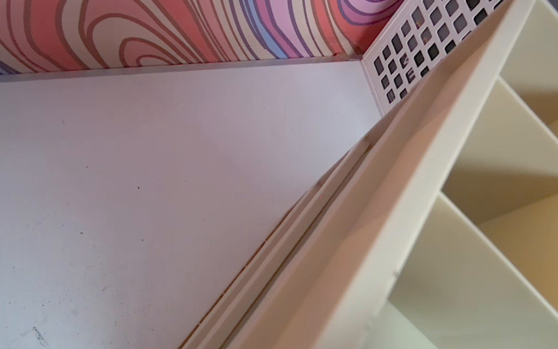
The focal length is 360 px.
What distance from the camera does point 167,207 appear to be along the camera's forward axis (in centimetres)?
34.6

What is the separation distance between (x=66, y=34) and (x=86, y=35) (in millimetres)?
15

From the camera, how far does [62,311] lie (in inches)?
11.40

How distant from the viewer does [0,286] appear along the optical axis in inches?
11.16

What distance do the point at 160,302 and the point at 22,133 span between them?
0.589 feet

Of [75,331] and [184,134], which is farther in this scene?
[184,134]

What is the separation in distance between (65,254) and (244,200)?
15.8cm

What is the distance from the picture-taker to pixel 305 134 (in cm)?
43.5

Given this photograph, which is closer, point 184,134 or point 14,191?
point 14,191

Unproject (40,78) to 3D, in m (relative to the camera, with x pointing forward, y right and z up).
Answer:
(0.355, -0.218, 0.083)

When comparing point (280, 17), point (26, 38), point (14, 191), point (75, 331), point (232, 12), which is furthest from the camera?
point (280, 17)

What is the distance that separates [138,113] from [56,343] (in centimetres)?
19.8

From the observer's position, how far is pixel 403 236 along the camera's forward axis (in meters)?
0.073

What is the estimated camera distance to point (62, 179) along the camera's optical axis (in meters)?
0.325

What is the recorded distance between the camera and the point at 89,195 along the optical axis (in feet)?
1.075

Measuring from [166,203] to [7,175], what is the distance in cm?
12.4

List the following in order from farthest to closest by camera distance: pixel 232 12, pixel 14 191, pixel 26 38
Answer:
1. pixel 232 12
2. pixel 26 38
3. pixel 14 191

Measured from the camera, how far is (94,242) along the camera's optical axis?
31.5cm

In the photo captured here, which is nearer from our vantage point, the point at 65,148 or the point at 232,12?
the point at 65,148

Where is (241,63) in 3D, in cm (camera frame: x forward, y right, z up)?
(44.8, -4.3, 12.6)

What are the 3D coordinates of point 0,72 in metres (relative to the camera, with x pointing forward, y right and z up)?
(0.354, -0.253, 0.088)

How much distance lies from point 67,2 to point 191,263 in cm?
23.3

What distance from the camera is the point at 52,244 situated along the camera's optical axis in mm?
304
